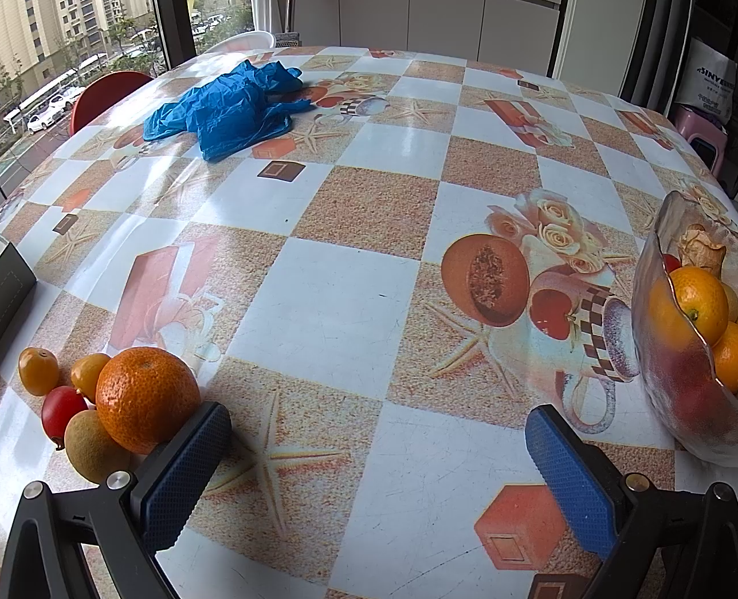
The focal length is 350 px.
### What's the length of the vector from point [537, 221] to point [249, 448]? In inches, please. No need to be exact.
About 7 in

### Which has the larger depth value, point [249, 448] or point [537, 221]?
Point [537, 221]

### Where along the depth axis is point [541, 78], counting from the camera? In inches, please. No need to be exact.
About 13 in

